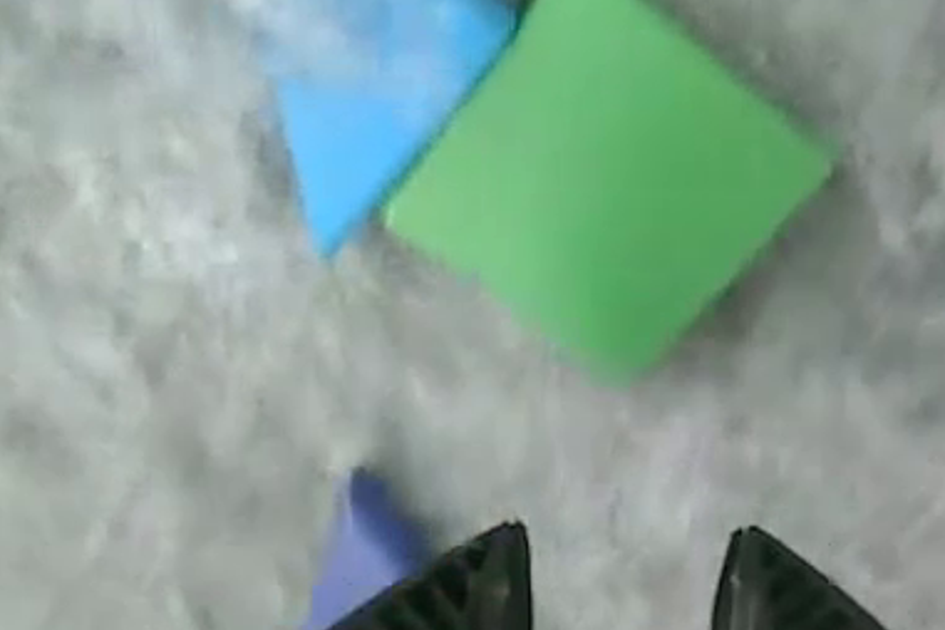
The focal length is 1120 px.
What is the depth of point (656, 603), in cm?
15.8
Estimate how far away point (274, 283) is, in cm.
13.6
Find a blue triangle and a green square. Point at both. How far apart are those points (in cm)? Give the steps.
Blue triangle: at (427, 28), depth ≈ 10.8 cm
Green square: at (608, 177), depth ≈ 12.0 cm
Gap across the image ≈ 2.1 cm
Depth gap = 12.0 − 10.8 = 1.2 cm
Distance = √(gap across the image² + depth gap²) = √(2.1² + 1.2²) = 2.4 cm
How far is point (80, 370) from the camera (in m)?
0.142
